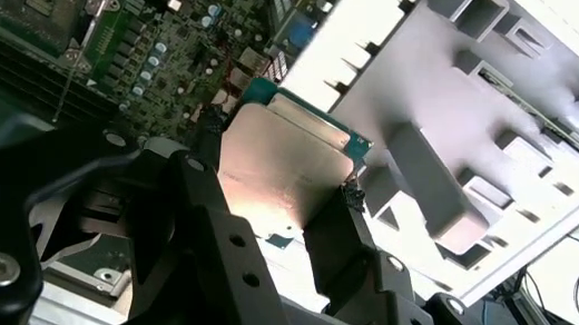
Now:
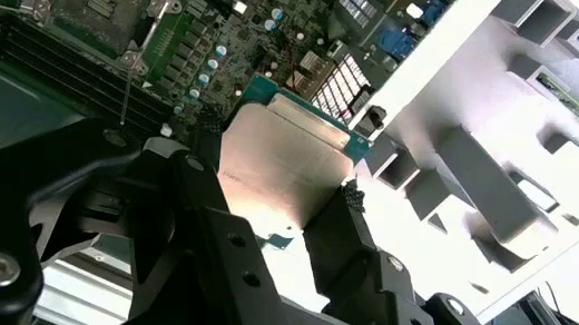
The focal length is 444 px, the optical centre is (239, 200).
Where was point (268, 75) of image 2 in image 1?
[211, 71]
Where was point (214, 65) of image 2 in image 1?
[154, 62]
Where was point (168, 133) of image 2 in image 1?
hidden
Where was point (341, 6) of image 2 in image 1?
[273, 1]
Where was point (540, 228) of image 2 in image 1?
[468, 223]
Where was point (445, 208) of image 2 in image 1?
[397, 205]
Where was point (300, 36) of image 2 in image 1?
[237, 32]
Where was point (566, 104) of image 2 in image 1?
[511, 99]
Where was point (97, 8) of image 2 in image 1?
[35, 6]
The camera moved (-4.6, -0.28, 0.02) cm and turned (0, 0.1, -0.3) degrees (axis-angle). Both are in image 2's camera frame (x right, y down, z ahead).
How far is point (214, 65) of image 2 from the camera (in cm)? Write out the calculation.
In image 1: (154, 62)
Lens distortion: small
Corrected for the turn = (154, 62) rotated by (0, -0.1, 0.3) degrees = (154, 62)
Parallax in x = 154 − 214 = -60 px
Pixels from centre = 154 − 239 = -85 px
Depth = (focal length × move right − pixels from centre × move ahead) / parallax = (444 × (-4.6) − (-85) × 0.02) / (-60) = (-2042.4 − (-1.7)) / (-60) = -2040.7 / (-60) = 34.0 cm
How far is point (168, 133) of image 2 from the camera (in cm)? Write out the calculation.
In image 1: hidden, so can't triangulate
Depth ≈ 36.2 cm
